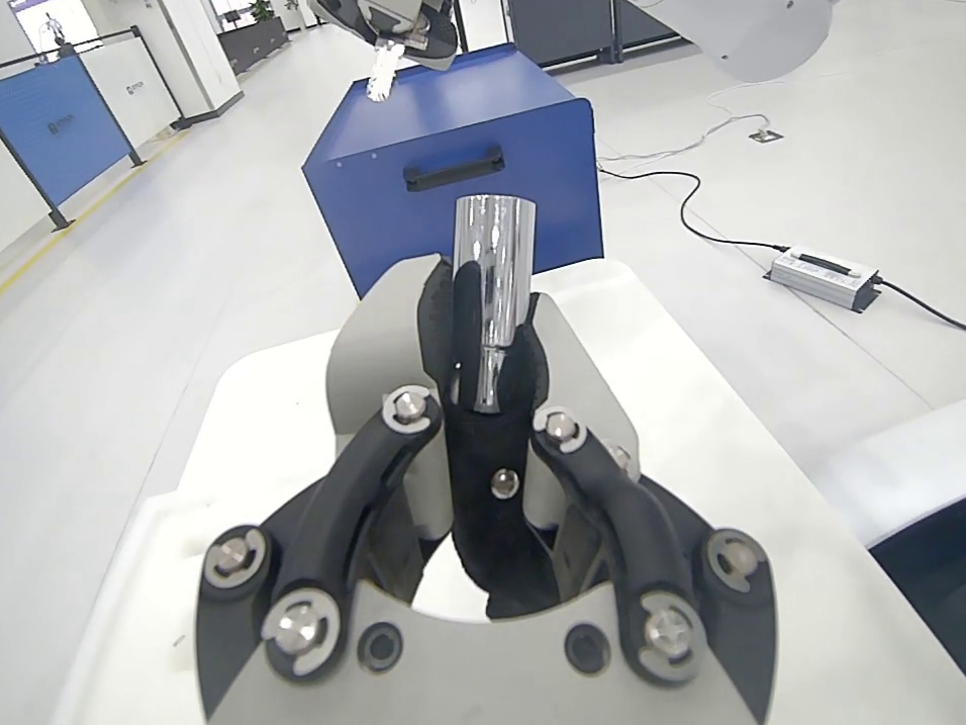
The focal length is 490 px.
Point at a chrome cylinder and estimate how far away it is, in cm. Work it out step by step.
Position in the image: (493, 225)
Opposite edges: (484, 413), (496, 196)
Size in the image = sqrt((496 - 484)^2 + (413 - 196)^2) = 217 px
Real size ≈ 5.0 cm
Depth = focal length * real size / size in the image = 490 * 5.0 / 217 = 11.3 cm
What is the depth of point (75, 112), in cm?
393.8
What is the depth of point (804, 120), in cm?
243.7
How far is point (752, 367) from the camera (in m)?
1.268
